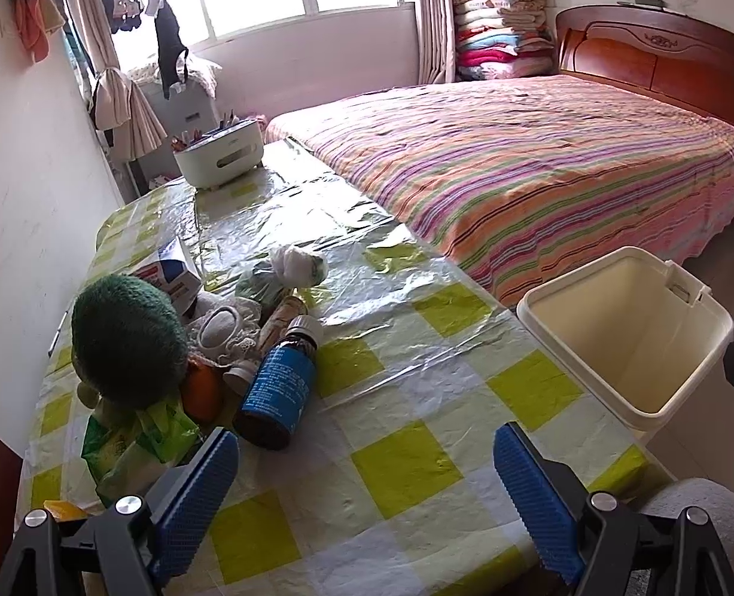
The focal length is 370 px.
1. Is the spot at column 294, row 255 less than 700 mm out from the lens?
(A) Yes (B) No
A
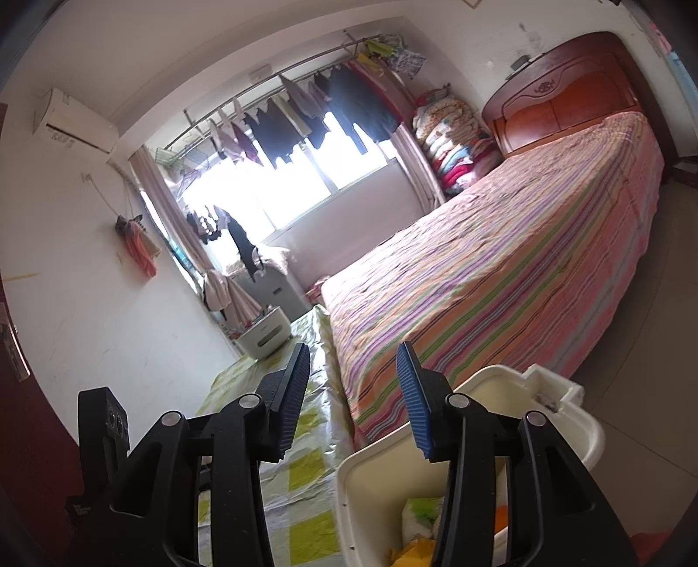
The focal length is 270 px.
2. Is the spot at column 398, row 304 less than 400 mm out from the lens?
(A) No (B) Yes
A
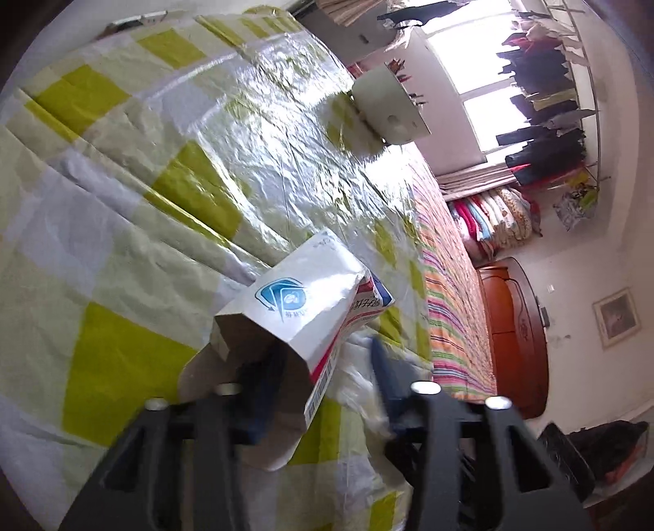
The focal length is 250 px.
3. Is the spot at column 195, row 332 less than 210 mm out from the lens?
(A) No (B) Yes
B
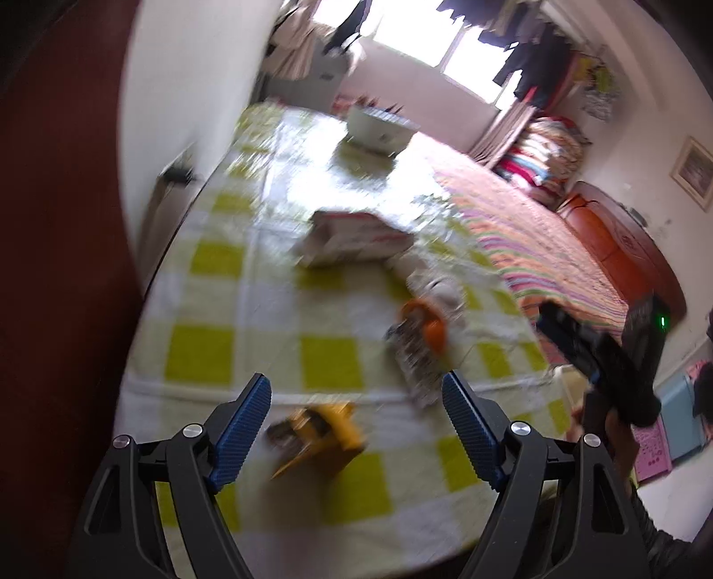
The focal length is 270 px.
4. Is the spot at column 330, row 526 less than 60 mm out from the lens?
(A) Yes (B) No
B
